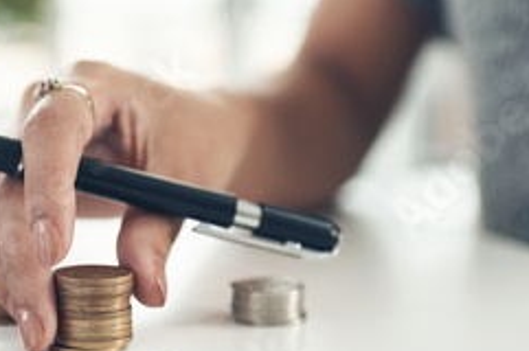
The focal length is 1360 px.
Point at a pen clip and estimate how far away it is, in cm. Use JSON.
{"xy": [260, 242], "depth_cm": 41.9}
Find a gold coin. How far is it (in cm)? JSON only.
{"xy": [93, 279], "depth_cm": 37.1}
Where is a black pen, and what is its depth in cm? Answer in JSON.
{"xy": [137, 191], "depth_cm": 39.9}
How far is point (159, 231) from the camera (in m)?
0.41
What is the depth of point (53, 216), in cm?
37.2
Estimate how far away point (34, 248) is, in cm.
37.9
